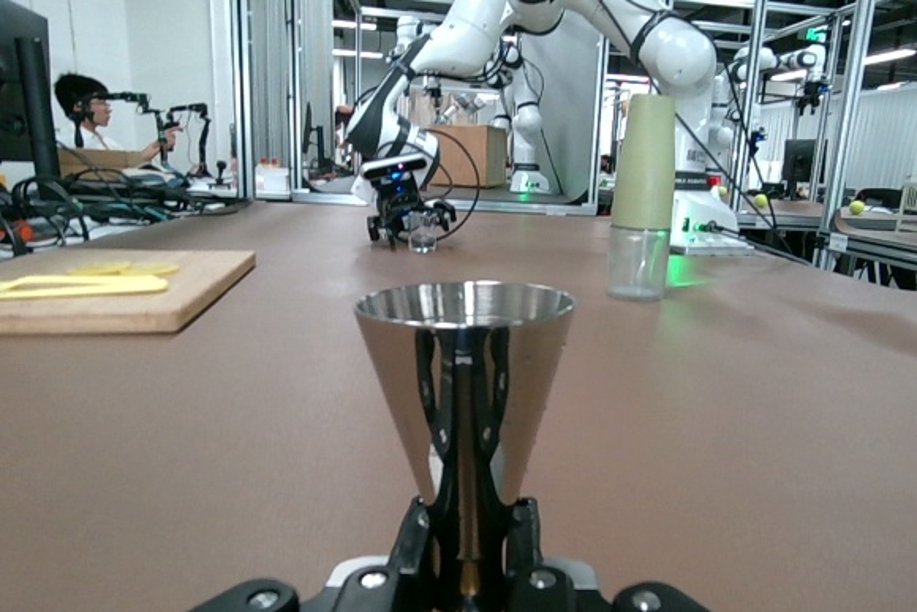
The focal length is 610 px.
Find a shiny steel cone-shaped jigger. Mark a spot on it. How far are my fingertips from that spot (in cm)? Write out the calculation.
Where the fingertips would meet: at (473, 534), depth ≈ 16.4 cm
Shiny steel cone-shaped jigger: at (465, 351), depth ≈ 11.0 cm
Forward = object depth - fingertip depth = 11.0 - 16.4 = -5.4 cm
Right of the fingertips ≈ 0.2 cm
Down from the fingertips ≈ -5.3 cm
Distance = sqrt(forward^2 + right^2 + down^2) = sqrt((-5.4)^2 + 0.2^2 + (-5.3)^2) = 7.6 cm
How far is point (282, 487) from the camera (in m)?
0.277
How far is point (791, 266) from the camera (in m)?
1.049
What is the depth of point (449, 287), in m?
0.161
